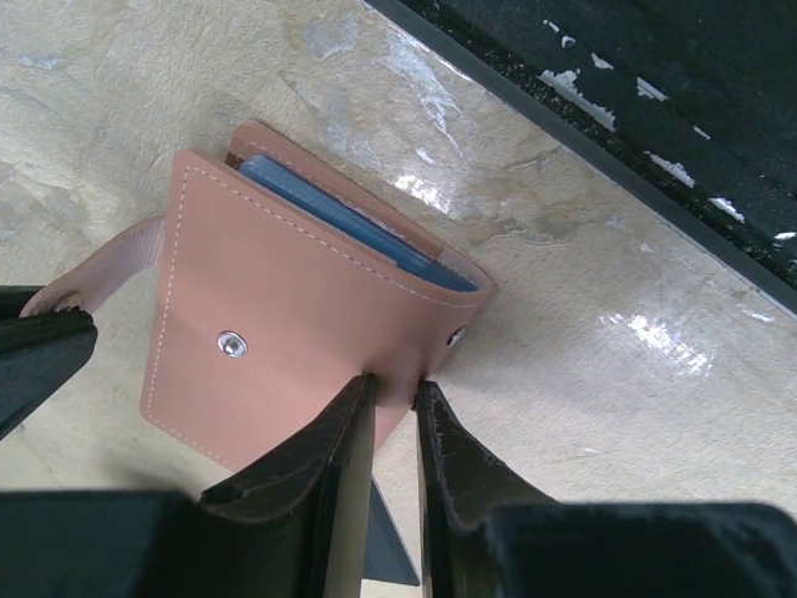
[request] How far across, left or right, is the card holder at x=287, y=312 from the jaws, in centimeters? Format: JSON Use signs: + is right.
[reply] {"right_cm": -2.8}
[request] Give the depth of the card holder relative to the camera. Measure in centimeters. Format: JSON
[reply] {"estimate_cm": 14.1}
